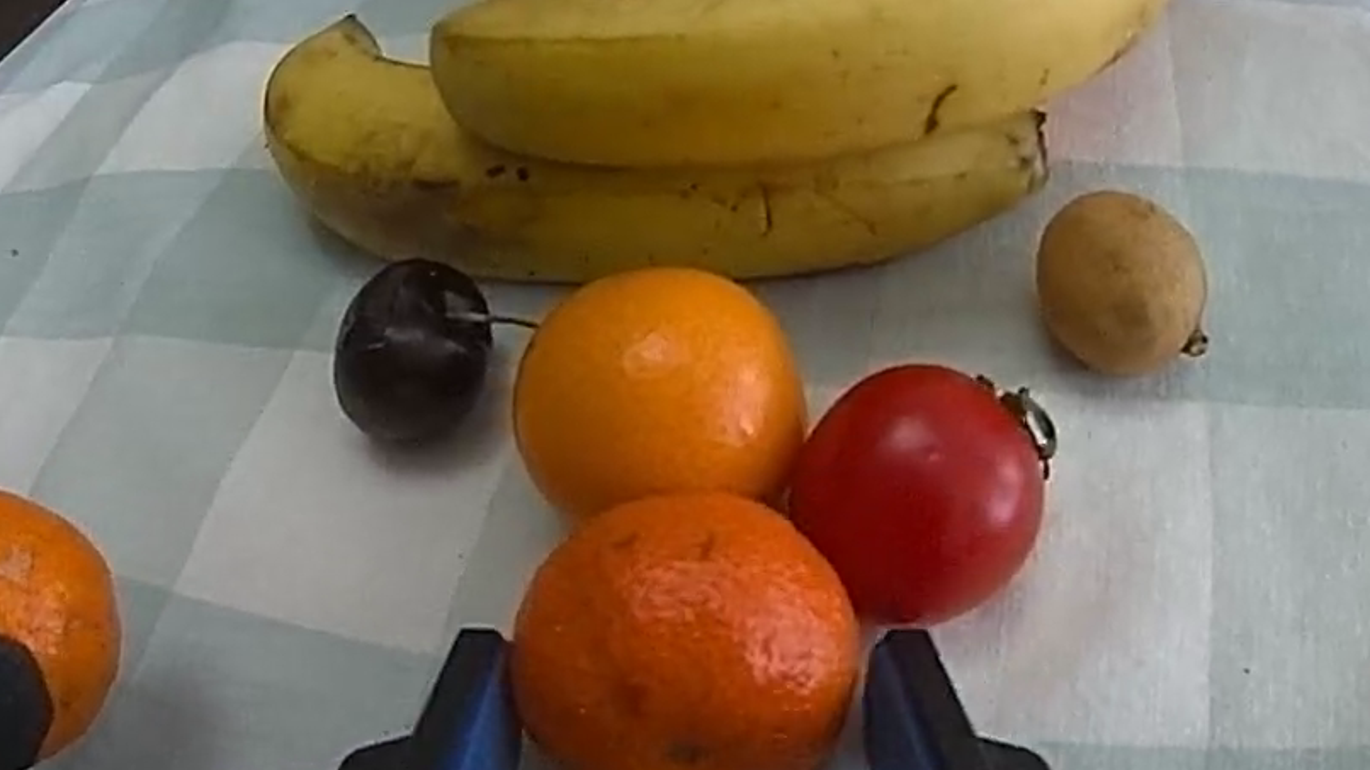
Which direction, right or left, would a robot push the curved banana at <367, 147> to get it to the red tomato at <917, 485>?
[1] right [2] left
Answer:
1
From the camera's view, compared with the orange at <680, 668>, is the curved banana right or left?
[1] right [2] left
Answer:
2
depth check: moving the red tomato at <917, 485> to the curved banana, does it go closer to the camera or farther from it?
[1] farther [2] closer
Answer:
1
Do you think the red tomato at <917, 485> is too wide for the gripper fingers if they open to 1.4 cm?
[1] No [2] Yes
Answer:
2
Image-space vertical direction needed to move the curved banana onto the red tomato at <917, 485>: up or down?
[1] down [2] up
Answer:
1
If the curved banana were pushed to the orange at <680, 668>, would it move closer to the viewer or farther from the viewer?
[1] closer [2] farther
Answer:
1
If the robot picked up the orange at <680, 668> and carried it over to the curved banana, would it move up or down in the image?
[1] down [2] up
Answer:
2
